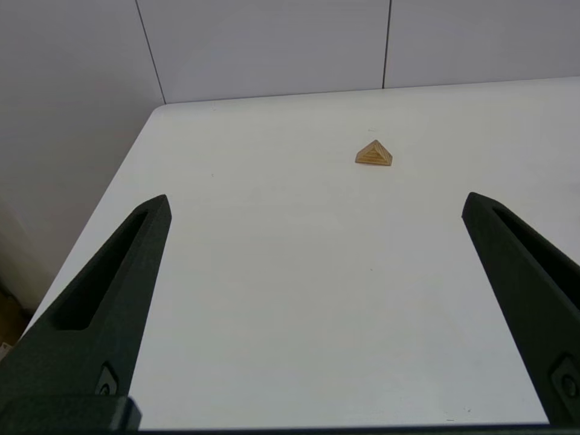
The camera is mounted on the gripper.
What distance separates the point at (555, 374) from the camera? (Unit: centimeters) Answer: 8.0 centimeters.
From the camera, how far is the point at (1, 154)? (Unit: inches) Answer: 31.5 inches.
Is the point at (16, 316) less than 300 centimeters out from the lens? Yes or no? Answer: Yes.
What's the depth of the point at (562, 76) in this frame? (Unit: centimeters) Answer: 69.8 centimeters.
